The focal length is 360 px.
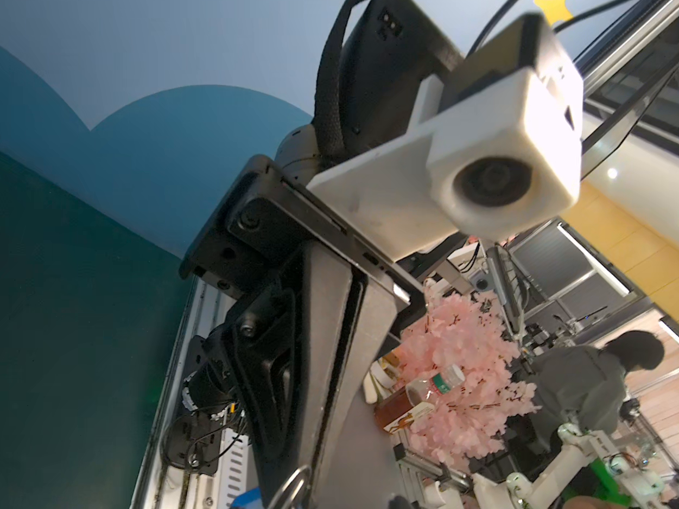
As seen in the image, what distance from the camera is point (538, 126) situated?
0.10 metres

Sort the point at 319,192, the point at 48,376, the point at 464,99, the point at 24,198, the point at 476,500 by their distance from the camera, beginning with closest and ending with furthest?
the point at 464,99 → the point at 319,192 → the point at 48,376 → the point at 24,198 → the point at 476,500

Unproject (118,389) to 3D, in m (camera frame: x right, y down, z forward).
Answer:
(-0.273, 0.155, 0.413)

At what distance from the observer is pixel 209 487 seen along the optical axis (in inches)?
16.05

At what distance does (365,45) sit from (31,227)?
20.74 inches

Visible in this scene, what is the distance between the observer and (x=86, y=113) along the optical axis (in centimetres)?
56.5

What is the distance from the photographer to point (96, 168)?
0.60m

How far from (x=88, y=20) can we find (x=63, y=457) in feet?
1.70

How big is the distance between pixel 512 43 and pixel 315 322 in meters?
0.10

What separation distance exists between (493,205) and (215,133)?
589 mm

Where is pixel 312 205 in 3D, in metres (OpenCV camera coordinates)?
(-0.012, -0.017, 0.150)

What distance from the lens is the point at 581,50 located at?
651 mm

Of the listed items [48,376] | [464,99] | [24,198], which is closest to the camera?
[464,99]

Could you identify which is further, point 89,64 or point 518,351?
point 518,351

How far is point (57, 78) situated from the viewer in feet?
1.76

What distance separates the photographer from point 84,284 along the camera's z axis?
47.6 cm

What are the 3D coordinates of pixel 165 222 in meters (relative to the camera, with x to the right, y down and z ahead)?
(-0.326, -0.051, 0.670)

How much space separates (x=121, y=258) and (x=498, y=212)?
592 millimetres

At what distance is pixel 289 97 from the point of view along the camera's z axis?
614mm

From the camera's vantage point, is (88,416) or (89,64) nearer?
(88,416)

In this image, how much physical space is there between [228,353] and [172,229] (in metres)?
0.60

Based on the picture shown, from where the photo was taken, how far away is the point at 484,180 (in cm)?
11.0

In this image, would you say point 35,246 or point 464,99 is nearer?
point 464,99
